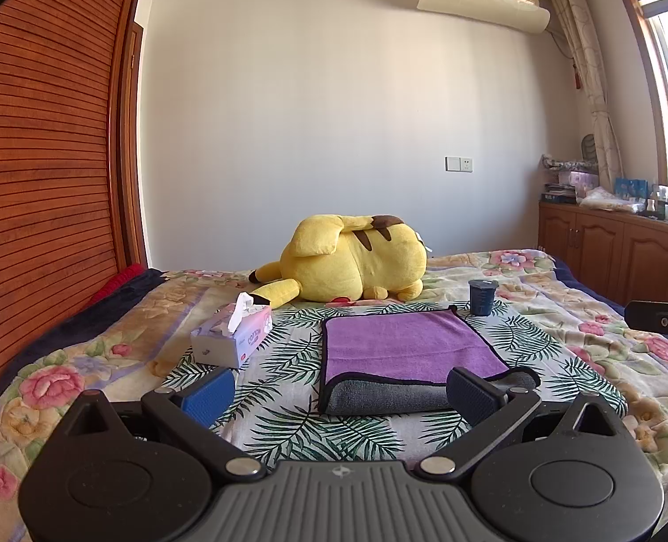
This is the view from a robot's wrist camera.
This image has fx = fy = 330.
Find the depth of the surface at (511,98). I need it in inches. 60.7 in.
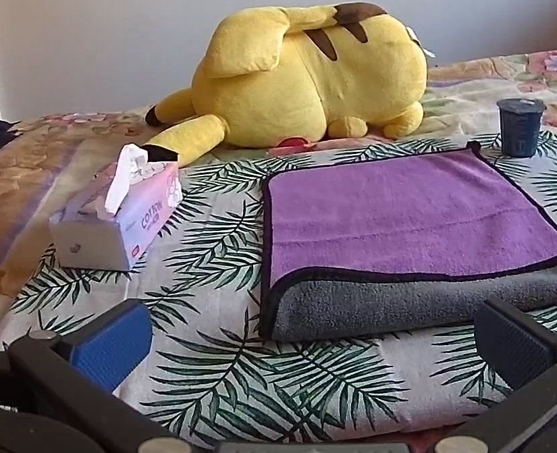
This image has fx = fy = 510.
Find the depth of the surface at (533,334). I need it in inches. 4.0 in.
